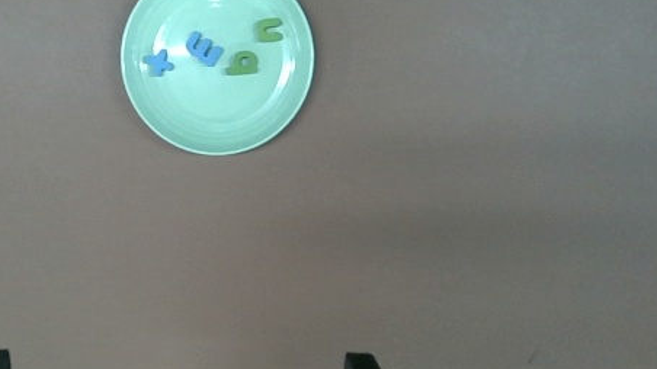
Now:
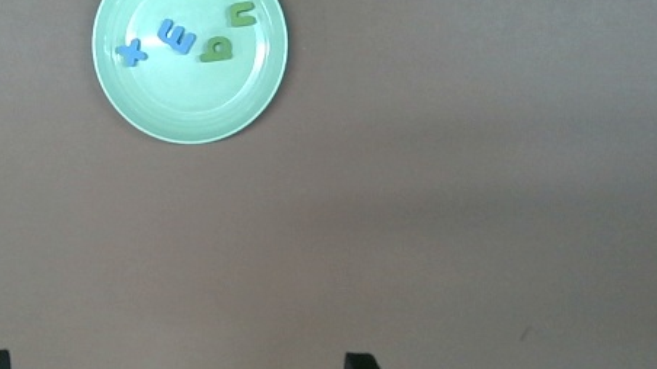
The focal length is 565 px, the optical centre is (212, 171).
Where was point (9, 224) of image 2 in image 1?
[28, 225]
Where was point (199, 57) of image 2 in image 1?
[225, 70]
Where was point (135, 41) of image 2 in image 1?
[163, 51]
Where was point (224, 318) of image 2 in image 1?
[236, 328]
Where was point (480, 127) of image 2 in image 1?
[497, 150]
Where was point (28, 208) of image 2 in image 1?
[48, 210]
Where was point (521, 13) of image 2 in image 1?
[541, 42]
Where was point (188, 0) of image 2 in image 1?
[217, 14]
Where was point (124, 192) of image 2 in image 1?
[144, 199]
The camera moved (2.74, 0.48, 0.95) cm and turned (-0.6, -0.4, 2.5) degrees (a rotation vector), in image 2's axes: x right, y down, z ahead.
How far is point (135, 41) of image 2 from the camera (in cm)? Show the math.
In image 1: (163, 51)
Lens distortion: small
With the camera's turn undone = (163, 51) rotated by (0.6, 0.4, -2.5) degrees = (162, 47)
Parallax in x = 162 - 135 = 27 px
Pixels from centre = 162 - 212 = -50 px
Depth = (focal length * move right - pixels from centre * move ahead) / parallax = (565 * 2.74 - (-50) * 0.95) / 27 = (1548.1 - (-47.5)) / 27 = 1595.6 / 27 = 59.1 cm
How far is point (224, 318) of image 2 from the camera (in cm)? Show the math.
In image 1: (236, 328)
Lens distortion: small
With the camera's turn undone = (236, 328) rotated by (0.6, 0.4, -2.5) degrees = (247, 320)
Parallax in x = 247 - 224 = 23 px
Pixels from centre = 247 - 212 = 35 px
Depth = (focal length * move right - pixels from centre * move ahead) / parallax = (565 * 2.74 - 35 * 0.95) / 23 = (1548.1 - 33.25) / 23 = 1514.85 / 23 = 65.9 cm
